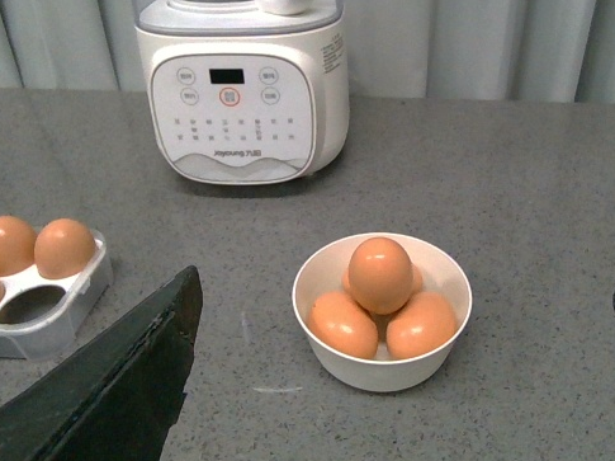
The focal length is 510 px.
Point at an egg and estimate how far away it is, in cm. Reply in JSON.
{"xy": [5, 239], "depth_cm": 37.5}
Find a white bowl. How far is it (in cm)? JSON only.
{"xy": [379, 375], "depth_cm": 30.3}
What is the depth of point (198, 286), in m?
0.101
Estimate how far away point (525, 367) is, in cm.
33.9
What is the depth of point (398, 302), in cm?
32.2
